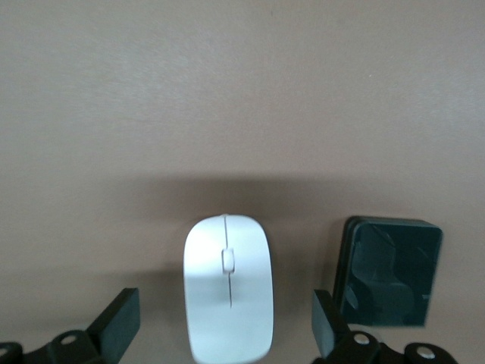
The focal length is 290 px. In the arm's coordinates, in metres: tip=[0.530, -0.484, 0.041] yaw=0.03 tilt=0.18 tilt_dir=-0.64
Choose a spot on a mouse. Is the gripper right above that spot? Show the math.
Mouse: at (227, 286)
Going straight down, the gripper lands at: (223, 278)
Gap right in the picture ~ 0.003 m
Gap up in the picture ~ -0.006 m
Picture right, in the arm's axes = (cos(yaw), sin(yaw)) = (cos(0.03), sin(0.03)) = (1.000, 0.030)
Picture up, in the arm's axes = (-sin(yaw), cos(yaw)) = (-0.030, 1.000)
Move = gap right * picture right + gap up * picture up = 0.003 * (1.000, 0.030) + (-0.006) * (-0.030, 1.000) = (0.003, -0.006) m
New position = tip + move = (0.530, -0.484) + (0.003, -0.006) = (0.533, -0.490) m
Length of the move = sqrt(0.003**2 + (-0.006)**2) = 0.007 m
Lined up (within 0.02 m)? 0.007 < 0.02, so yes
